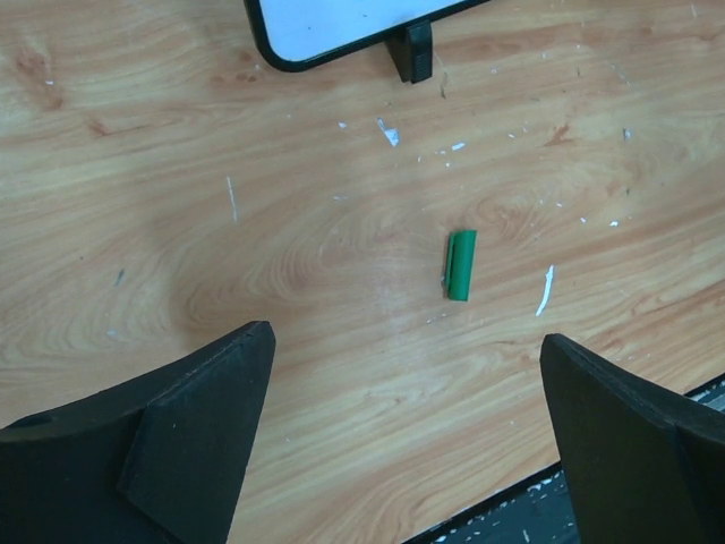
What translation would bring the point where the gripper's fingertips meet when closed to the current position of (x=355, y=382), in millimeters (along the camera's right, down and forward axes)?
(-17, 41, 122)

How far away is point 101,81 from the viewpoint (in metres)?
0.238

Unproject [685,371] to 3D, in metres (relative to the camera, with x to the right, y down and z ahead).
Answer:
(0.238, 0.073, 0.336)

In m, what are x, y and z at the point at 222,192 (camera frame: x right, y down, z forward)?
(-0.069, -0.040, 0.252)

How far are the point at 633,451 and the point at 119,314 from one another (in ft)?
0.742

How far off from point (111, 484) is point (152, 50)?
227mm

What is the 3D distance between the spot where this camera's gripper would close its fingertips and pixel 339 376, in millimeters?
127

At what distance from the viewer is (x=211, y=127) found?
0.822 feet

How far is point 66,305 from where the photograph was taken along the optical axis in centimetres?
23.4

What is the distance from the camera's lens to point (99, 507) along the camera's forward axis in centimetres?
7.1

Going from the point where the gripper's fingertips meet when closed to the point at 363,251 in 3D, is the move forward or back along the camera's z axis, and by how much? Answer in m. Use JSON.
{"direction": "forward", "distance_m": 0.122}

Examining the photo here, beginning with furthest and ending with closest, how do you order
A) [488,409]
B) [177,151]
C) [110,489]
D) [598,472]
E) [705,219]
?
[705,219] → [488,409] → [177,151] → [598,472] → [110,489]

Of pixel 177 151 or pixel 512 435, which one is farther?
pixel 512 435

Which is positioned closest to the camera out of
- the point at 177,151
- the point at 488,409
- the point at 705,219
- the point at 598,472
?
the point at 598,472

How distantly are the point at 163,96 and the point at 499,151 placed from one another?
0.610 feet

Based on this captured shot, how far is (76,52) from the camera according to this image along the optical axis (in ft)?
0.771

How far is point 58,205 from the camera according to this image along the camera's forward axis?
0.765 feet

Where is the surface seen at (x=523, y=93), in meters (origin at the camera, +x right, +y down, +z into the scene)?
(0.101, -0.112, 0.299)

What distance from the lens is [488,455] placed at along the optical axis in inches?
11.51

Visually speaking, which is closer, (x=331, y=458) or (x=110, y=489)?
(x=110, y=489)

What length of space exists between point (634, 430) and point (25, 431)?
94mm

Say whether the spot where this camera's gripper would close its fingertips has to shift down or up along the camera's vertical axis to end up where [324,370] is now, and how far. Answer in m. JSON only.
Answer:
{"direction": "down", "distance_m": 0.033}

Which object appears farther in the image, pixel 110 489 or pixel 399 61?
pixel 399 61

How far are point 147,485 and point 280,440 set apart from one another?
7.27 inches

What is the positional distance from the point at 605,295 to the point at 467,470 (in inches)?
5.81

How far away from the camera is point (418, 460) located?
280 millimetres

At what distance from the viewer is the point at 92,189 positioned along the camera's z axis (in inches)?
9.32
